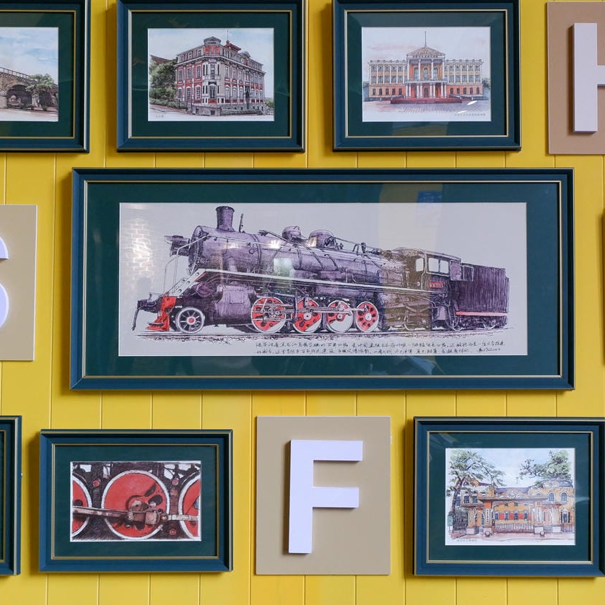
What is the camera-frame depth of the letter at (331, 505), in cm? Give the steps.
Edge pixels: (322, 416), (322, 575)
Physical span across the line of sight: about 29.4 cm
Span in pixels = 575 - 416 = 159 px
Focal length: about 960 px
Distance from the camera = focal length * physical span / span in pixels = 960 * 29.4 / 159 = 177.5 cm
